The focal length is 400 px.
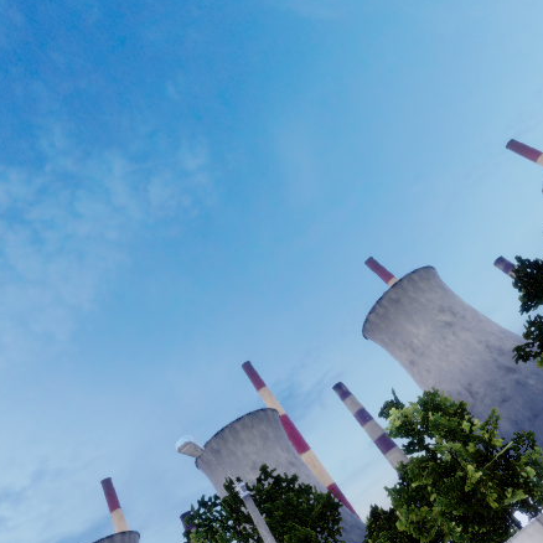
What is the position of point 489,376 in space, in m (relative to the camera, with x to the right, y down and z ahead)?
(42.21, 20.75, 76.87)

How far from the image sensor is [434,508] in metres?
15.0

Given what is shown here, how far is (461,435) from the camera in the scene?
13.7m

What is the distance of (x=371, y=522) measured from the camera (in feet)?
52.7

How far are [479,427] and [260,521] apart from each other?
7.77 m

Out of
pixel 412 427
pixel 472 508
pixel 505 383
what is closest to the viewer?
pixel 472 508

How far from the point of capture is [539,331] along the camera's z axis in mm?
14849

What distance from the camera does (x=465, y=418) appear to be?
1375 cm

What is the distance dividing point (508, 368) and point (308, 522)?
250 feet

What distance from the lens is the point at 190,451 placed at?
1097 cm

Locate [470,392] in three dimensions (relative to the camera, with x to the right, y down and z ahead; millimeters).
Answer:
(39225, 24264, 77869)

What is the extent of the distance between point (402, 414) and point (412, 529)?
3.91 meters

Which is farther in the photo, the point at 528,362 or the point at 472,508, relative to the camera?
the point at 528,362

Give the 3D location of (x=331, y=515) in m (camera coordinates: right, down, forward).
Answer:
(2.20, 9.00, 14.12)

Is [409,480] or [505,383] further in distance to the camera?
[505,383]

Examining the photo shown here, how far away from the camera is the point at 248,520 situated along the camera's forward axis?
14.7 meters

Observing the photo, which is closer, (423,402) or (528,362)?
(423,402)

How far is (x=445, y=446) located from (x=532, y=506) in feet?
8.75

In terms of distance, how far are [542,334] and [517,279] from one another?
3.85 meters

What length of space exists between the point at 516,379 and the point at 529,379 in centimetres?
213

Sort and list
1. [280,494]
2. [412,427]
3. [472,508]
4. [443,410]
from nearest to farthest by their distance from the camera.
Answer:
[472,508]
[443,410]
[412,427]
[280,494]

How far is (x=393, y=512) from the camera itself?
54.4 ft

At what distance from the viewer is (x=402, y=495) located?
16.0m
